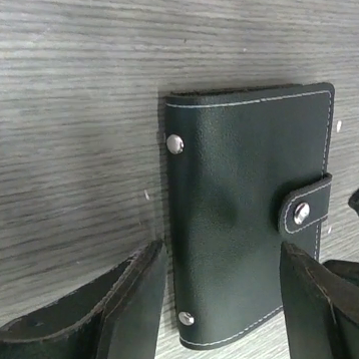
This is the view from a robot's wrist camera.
Robot, how far are your fingertips from the card holder near (239, 192)?
Answer:
roughly 2.4 centimeters
